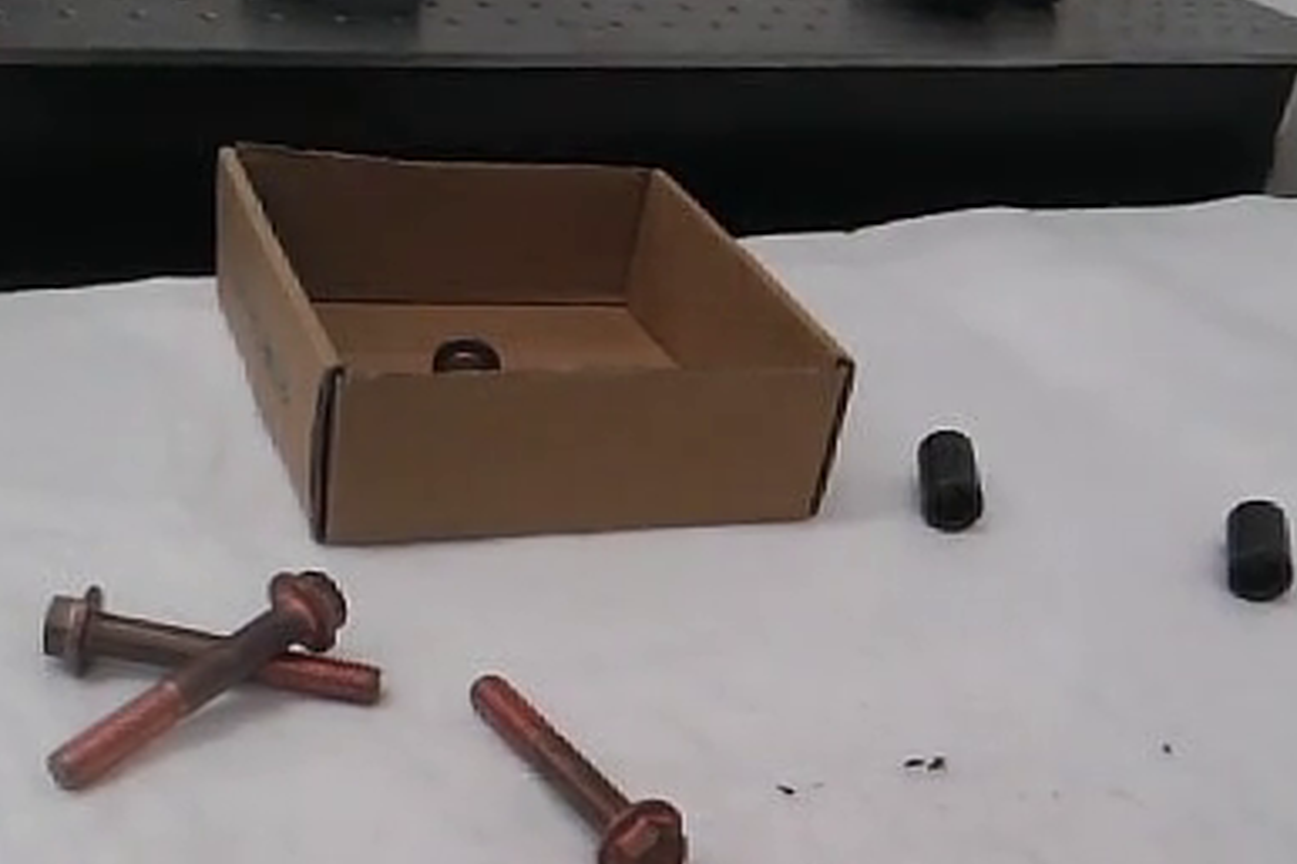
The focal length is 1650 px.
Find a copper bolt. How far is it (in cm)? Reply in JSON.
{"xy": [640, 832], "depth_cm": 32.9}
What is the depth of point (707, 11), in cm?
73.4
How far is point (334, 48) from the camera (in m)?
0.593
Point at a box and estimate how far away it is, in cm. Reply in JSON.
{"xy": [663, 395], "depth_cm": 43.4}
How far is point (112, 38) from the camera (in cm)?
56.0
